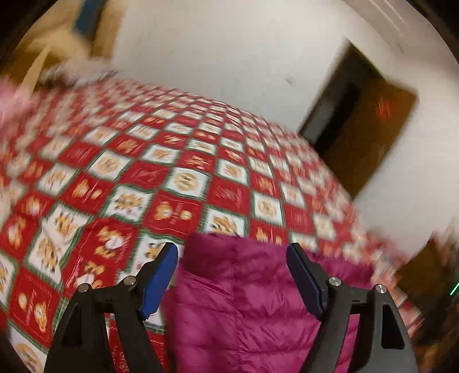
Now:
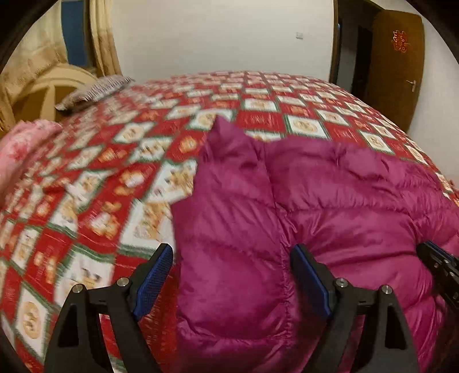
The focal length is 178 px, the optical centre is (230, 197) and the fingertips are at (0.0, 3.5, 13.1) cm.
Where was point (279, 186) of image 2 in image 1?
[239, 294]
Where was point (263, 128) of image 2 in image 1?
[231, 209]
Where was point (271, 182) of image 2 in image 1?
[233, 289]
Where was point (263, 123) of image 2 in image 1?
[232, 201]
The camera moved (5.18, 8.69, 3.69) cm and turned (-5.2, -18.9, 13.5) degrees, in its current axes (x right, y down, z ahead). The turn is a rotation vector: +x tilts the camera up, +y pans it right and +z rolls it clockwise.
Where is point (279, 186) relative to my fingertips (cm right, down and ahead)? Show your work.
Match in image 1: (239, 294)
Lens distortion: too large to triangulate
Estimated depth ≈ 15.4 cm
Right of the camera ≈ 4.4 cm
Down from the camera ≈ -1.0 cm
Offset = (right, down, depth) − fingertips = (4.4, -1.0, 15.4) − (0.0, 3.5, 13.1) = (4.4, -4.5, 2.3) cm
Would the fingertips close on that exact spot? no
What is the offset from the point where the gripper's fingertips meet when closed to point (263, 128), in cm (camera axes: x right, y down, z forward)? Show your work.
Match in image 1: (231, 209)
Lens distortion: too large to triangulate
Estimated depth ≈ 26.8 cm
Right of the camera ≈ 5.4 cm
Down from the camera ≈ -11.1 cm
Offset = (right, down, depth) − fingertips = (5.4, -11.1, 26.8) − (0.0, 3.5, 13.1) = (5.4, -14.6, 13.7) cm
Would the fingertips close on that exact spot? no
